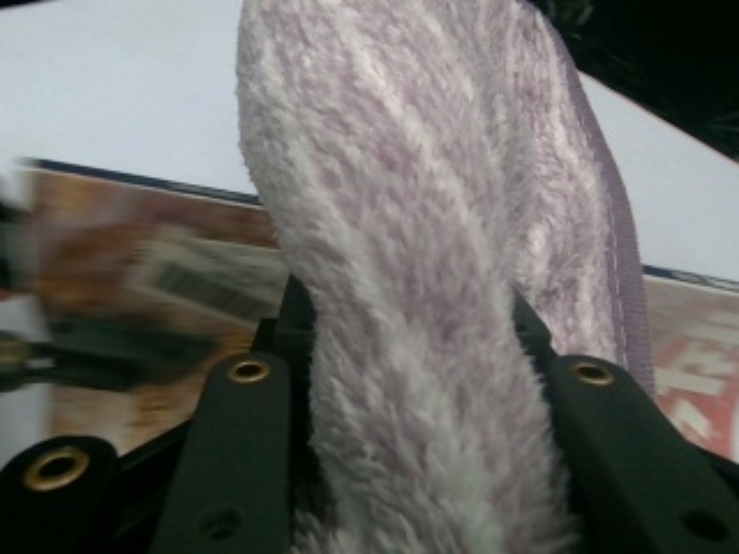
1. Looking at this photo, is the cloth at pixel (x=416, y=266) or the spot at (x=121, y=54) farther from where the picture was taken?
The spot at (x=121, y=54).
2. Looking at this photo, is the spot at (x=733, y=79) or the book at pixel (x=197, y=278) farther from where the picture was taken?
The spot at (x=733, y=79).
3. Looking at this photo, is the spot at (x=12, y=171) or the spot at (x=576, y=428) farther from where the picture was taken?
The spot at (x=12, y=171).
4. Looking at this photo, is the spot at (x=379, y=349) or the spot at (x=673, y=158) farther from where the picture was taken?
The spot at (x=673, y=158).
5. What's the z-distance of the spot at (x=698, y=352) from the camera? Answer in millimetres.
186 mm.
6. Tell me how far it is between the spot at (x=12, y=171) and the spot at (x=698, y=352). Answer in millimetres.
316 mm.
